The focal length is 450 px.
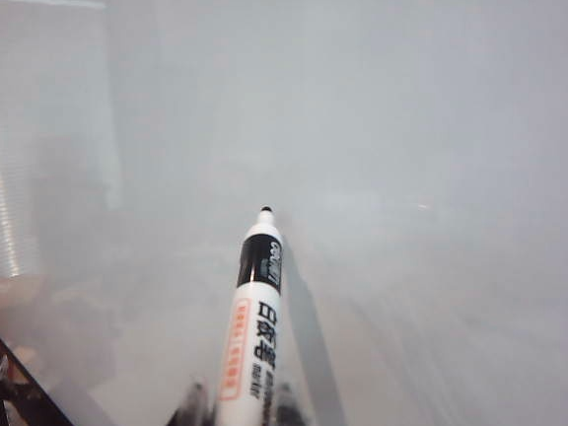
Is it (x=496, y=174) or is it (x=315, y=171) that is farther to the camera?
(x=315, y=171)

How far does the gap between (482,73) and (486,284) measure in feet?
0.222

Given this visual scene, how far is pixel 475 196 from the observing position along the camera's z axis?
0.485 ft

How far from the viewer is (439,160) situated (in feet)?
0.511

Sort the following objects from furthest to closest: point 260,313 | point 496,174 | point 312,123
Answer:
point 312,123 > point 496,174 > point 260,313

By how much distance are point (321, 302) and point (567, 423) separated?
0.096 metres

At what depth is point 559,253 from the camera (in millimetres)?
132

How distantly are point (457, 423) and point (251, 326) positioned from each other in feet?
0.339

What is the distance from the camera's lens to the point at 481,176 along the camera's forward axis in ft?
0.481

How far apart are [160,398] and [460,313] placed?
25.0 cm

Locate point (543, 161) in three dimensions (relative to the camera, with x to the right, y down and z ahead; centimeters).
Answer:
(7.7, -1.5, 13.4)

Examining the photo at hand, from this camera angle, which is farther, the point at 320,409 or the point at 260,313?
the point at 320,409

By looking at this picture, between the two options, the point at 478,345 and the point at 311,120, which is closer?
the point at 478,345

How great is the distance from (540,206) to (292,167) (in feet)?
0.334

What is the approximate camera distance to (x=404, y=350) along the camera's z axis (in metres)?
0.173

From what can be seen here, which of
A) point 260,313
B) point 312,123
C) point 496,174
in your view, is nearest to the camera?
point 260,313

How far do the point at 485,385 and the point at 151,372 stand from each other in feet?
0.819

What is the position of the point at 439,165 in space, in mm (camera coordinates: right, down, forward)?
(54, -17, 156)

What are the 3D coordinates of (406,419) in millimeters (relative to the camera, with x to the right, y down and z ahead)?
(49, 83, 179)

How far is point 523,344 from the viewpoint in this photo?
14.2cm

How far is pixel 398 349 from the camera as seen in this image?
17.4 cm

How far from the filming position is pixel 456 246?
152mm

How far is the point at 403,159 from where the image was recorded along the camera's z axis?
0.165 m
